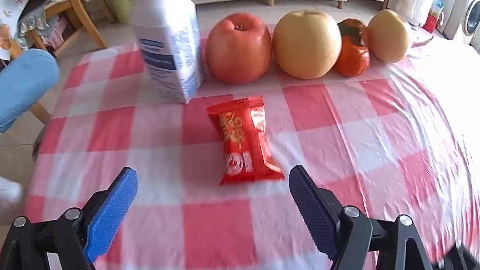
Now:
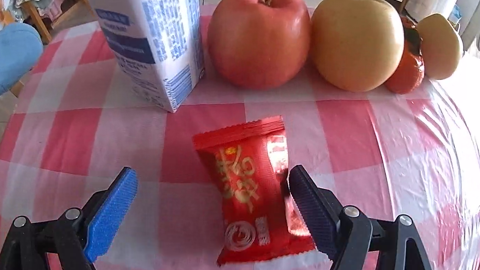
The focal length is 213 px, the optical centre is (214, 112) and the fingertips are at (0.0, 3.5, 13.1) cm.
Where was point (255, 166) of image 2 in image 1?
[243, 122]
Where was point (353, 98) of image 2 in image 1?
[310, 83]
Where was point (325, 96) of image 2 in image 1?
[289, 84]
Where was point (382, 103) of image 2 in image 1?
[335, 85]
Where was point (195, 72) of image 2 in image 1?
[199, 76]
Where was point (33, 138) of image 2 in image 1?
[78, 132]
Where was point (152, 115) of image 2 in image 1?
[172, 106]
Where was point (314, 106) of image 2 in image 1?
[281, 91]
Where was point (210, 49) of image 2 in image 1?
[208, 61]
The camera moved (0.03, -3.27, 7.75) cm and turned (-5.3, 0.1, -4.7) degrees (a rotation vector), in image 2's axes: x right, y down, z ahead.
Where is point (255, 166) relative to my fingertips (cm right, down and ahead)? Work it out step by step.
Match in image 1: (243, 122)
Lens distortion: small
Corrected for the turn = (243, 122) rotated by (5.3, -0.1, 4.7) degrees = (242, 105)
Shift in y = 105 - 166 = -61 px
Pixels from centre = 105 - 112 = -7 px
Depth = (focal length * move down - pixels from centre * move ahead) / shift = (213 * (-3.27) - (-7) * 7.75) / (-61) = (-696.51 - (-54.25)) / (-61) = -642.26 / (-61) = 10.5 cm
Right of the camera ~ 2.1 cm
Down from the camera ~ 2.8 cm
From the fingertips = (right, down, depth) - fingertips = (2.1, 2.8, 10.5) - (0.0, 3.5, 13.1) = (2.1, -0.7, -2.6) cm
Between the fingers? maybe
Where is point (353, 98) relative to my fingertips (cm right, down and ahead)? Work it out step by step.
Match in image 1: (310, 83)
Lens distortion: too large to triangulate
Estimated depth ~ 14.8 cm
Right of the camera ~ 11.4 cm
Down from the camera ~ -1.1 cm
From the fingertips = (right, down, depth) - fingertips = (11.4, -1.1, 14.8) - (0.0, 3.5, 13.1) = (11.4, -4.6, 1.7) cm
Between the fingers? no
